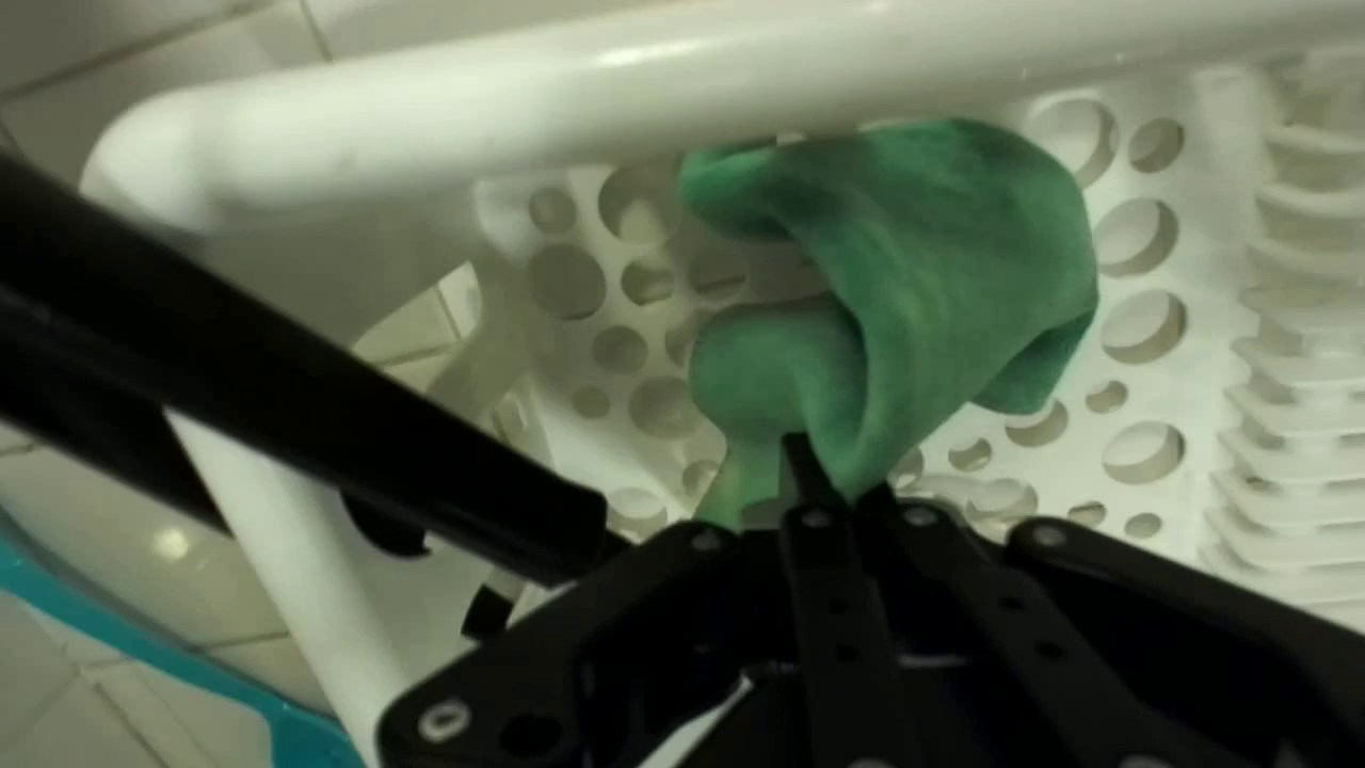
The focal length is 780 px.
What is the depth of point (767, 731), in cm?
8.5
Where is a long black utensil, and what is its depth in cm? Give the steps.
Position in the image: (321, 374)
Opposite edges: (249, 445), (314, 333)
Size in the image = sqrt((314 - 249)^2 + (445 - 333)^2) = 129 px
True size: about 2.2 cm
Distance from the camera = focal length * true size / size in the image = 780 * 2.2 / 129 = 13.3 cm
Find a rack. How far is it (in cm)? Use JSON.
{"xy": [533, 107], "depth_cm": 11.3}
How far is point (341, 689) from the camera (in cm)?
18.2
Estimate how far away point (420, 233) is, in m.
0.199
